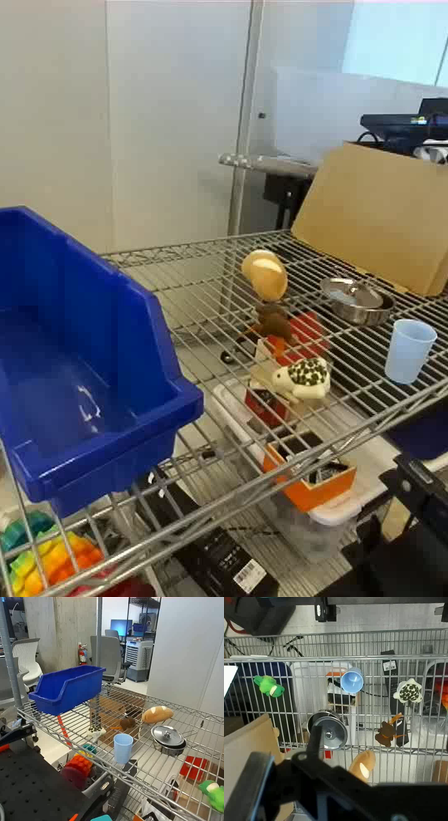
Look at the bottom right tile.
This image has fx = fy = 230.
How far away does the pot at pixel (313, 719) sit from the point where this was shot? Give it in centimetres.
About 60.3 cm
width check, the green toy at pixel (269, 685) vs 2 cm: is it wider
Yes
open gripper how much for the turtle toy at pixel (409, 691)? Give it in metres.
About 0.058 m
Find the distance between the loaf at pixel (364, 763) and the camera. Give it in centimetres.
About 58.7 cm
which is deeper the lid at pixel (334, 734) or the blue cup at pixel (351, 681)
The lid
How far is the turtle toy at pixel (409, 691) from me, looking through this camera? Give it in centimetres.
About 52.1 cm
